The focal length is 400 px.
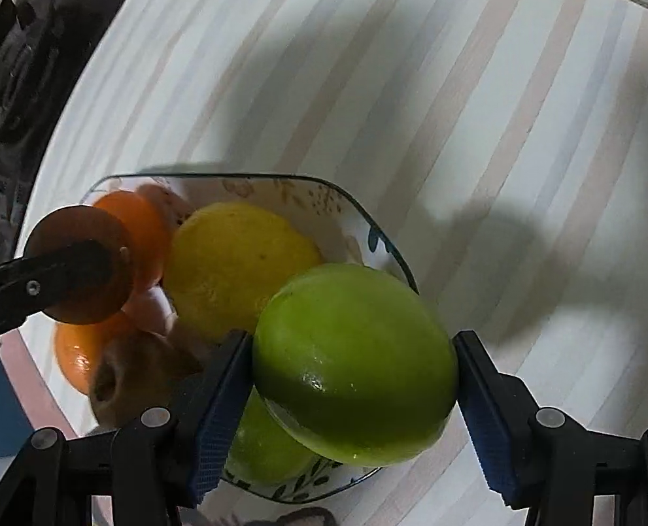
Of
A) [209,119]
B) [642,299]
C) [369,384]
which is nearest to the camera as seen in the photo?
[369,384]

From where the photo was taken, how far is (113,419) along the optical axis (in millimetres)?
169

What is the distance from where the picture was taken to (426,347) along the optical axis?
93mm

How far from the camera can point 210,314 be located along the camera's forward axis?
157mm

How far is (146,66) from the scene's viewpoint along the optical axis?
28.6 cm

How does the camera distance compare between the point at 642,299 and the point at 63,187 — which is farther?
the point at 63,187

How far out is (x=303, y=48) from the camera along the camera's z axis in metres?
0.218

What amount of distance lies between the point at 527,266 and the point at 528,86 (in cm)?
8.7

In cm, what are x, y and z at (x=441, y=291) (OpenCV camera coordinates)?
(5.3, 1.3, 17.7)

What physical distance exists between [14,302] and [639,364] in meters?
0.243

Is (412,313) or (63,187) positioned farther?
(63,187)

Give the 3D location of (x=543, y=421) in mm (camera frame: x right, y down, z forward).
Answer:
(43, 33, 68)

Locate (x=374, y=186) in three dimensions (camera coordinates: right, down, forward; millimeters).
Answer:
(24, -37, 194)

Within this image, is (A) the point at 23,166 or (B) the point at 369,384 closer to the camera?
(B) the point at 369,384

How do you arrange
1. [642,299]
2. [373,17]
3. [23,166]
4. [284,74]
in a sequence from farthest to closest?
1. [23,166]
2. [284,74]
3. [373,17]
4. [642,299]

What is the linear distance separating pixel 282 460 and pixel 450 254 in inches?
4.55

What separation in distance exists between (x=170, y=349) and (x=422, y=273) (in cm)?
12.8

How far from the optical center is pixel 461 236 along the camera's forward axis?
0.174 meters

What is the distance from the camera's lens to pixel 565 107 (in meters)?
0.154

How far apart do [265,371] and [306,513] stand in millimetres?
149

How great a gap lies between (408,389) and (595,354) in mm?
113

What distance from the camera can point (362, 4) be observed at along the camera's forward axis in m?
0.203

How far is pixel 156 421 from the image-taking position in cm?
7.4
